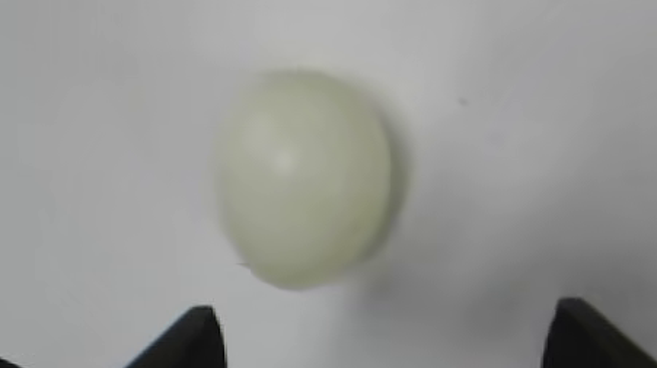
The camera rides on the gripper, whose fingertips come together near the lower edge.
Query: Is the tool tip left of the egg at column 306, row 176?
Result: No.
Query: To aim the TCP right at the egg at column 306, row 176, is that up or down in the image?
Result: Up.
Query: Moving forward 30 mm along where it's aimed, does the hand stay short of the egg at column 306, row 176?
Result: Yes.
